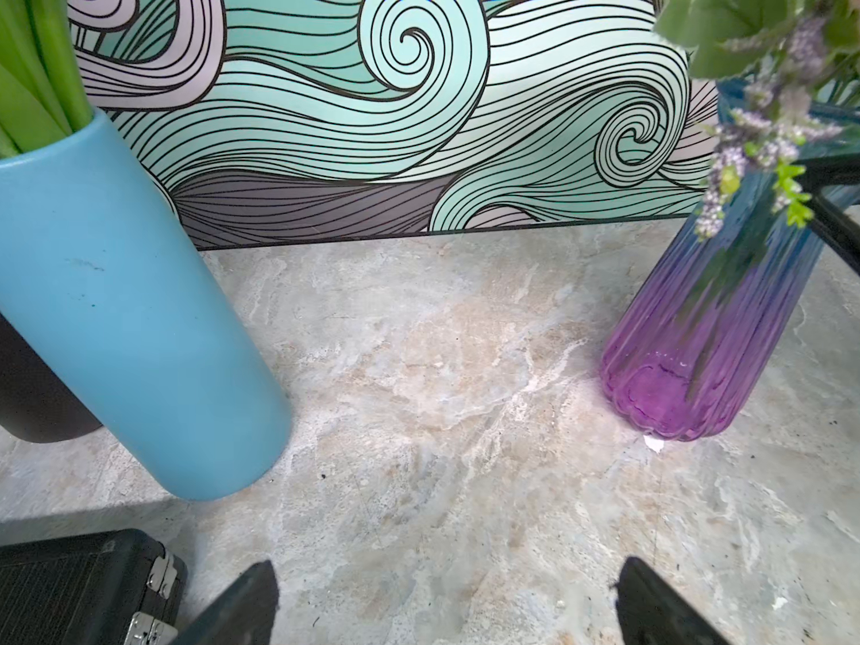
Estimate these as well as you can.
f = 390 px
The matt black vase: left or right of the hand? left
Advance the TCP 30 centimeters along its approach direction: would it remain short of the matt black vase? Nope.
